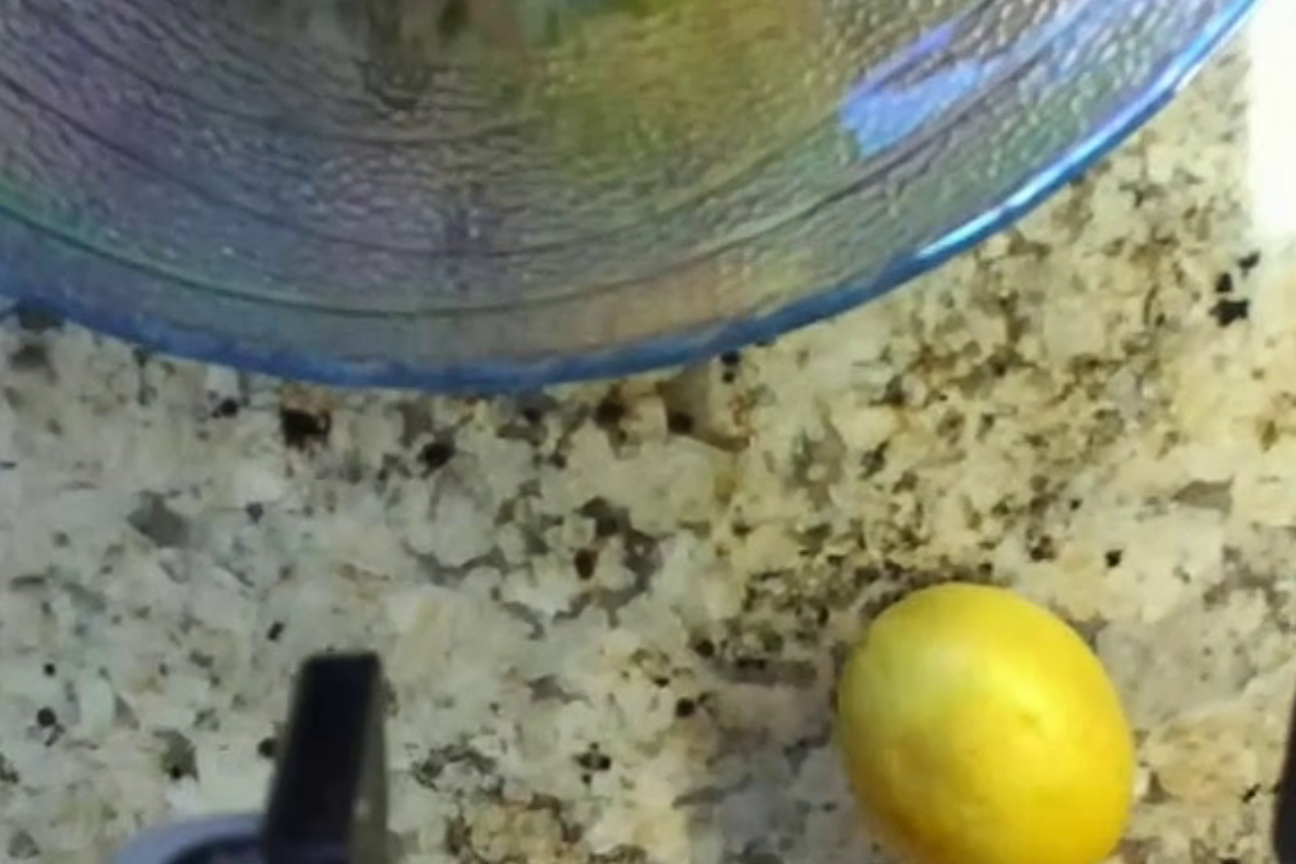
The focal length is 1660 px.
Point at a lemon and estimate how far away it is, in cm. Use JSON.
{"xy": [980, 718], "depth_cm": 31.3}
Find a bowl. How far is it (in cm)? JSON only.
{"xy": [586, 163], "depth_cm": 29.5}
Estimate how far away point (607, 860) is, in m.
0.381
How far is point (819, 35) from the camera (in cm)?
29.9
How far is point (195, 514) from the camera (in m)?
0.350
